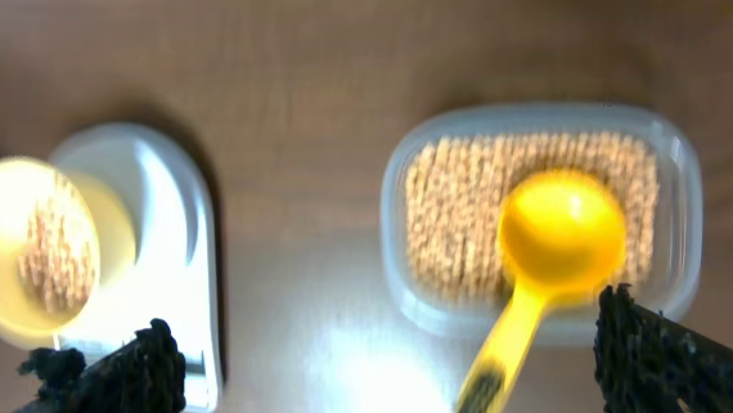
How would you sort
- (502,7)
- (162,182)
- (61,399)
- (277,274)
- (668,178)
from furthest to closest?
(277,274) → (162,182) → (502,7) → (668,178) → (61,399)

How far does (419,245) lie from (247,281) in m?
0.161

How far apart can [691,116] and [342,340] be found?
0.287 metres

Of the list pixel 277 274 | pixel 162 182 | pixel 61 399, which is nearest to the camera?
pixel 61 399

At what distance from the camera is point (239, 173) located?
1.096 ft

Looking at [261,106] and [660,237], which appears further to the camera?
[261,106]

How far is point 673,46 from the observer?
26.1cm

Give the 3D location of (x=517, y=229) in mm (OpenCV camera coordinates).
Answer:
(88, 13, 242)

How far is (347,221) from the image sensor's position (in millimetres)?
318

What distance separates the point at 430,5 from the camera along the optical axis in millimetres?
292

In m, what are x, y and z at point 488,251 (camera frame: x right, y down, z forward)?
(0.073, 0.027, 0.251)

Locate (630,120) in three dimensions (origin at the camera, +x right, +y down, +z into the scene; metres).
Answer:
(0.138, -0.045, 0.213)

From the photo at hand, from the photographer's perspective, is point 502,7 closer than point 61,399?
No

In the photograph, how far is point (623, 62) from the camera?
0.267m

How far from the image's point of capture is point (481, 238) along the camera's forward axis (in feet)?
0.821

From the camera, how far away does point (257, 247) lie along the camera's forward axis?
336 millimetres

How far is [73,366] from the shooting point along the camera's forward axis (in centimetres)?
7.3

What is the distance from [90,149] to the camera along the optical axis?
1.033 feet

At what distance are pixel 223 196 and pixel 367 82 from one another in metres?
0.146

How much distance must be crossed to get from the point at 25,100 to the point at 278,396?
1.130ft

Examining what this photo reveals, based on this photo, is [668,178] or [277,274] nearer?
[668,178]

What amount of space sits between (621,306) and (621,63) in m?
0.247

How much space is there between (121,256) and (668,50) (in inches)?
15.45
